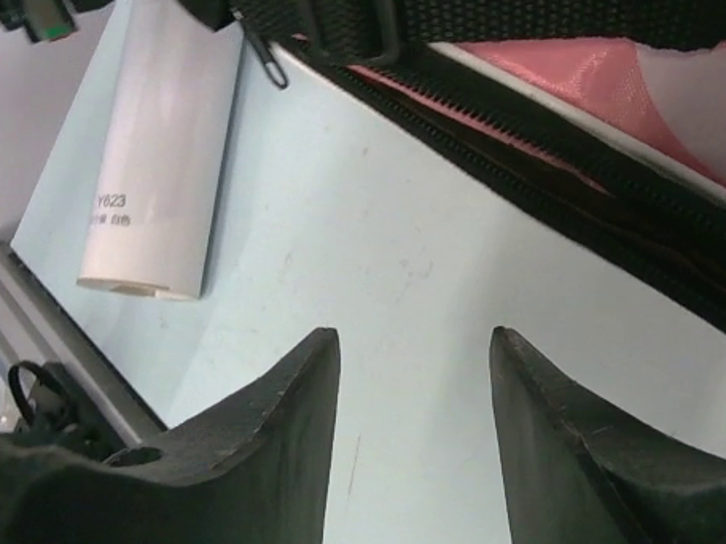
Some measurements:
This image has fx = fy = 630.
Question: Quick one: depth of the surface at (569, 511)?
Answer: 72 millimeters

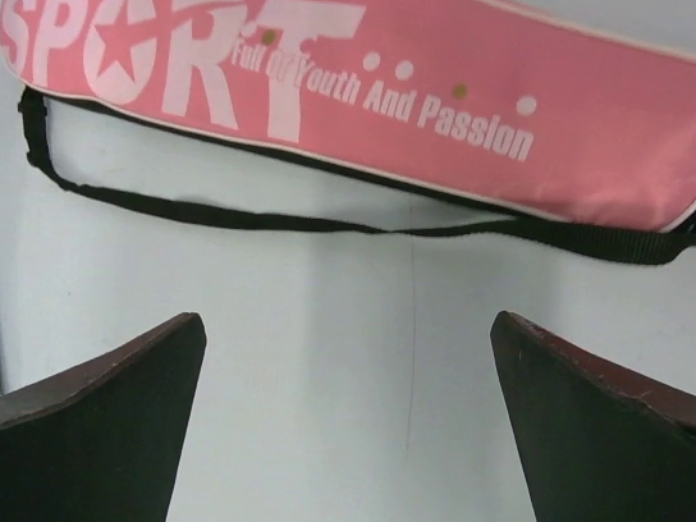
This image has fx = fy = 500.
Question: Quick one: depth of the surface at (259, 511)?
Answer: 343 millimeters

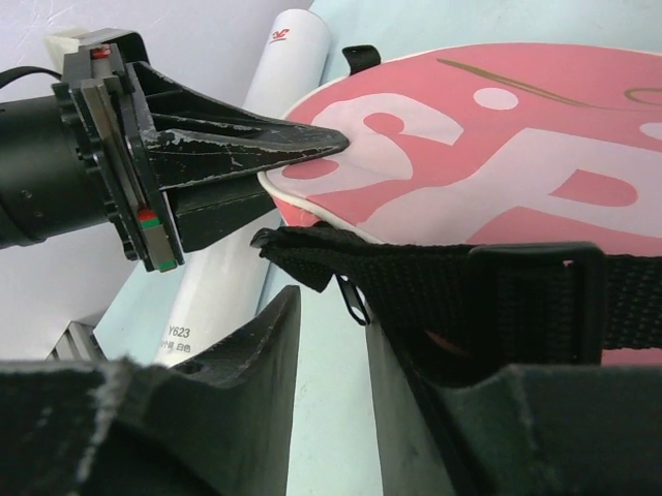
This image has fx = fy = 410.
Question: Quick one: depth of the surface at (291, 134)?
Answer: 182 millimeters

